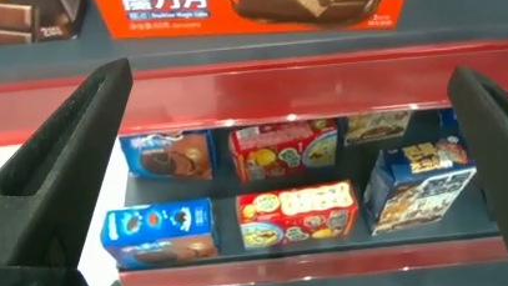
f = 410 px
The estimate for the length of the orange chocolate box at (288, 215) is 14.0 centimetres.
